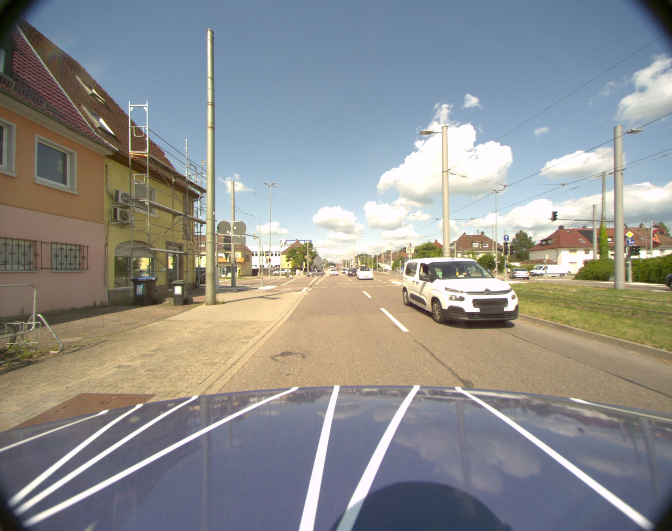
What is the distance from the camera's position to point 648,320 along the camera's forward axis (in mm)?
6361

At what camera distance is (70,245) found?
817 cm

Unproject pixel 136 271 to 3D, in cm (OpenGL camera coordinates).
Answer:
(-1279, -22, -1501)

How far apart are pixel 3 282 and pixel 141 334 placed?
4703 millimetres

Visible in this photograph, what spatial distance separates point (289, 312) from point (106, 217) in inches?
331

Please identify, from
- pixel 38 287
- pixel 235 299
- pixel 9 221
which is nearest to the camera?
pixel 9 221

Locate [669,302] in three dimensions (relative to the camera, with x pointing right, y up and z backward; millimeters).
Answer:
(12829, -1330, -9112)

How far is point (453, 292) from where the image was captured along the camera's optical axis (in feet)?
19.8

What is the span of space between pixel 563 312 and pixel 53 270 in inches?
655

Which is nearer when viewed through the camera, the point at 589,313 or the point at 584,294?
the point at 589,313

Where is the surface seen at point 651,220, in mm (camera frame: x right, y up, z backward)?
(28773, 4322, -21619)

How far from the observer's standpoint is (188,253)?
1447 centimetres

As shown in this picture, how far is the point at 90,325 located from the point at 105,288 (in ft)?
12.6

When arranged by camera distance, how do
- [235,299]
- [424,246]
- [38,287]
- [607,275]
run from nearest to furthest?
[38,287], [235,299], [607,275], [424,246]

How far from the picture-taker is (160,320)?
284 inches

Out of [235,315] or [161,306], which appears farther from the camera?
[161,306]

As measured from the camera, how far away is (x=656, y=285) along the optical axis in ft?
57.8

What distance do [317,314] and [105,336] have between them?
5.46m

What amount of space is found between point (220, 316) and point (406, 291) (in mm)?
6476

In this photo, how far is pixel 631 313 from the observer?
7.31 metres

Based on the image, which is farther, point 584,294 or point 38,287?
point 584,294

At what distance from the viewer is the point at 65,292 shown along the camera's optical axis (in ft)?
26.2

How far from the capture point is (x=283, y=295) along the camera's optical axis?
13.4m
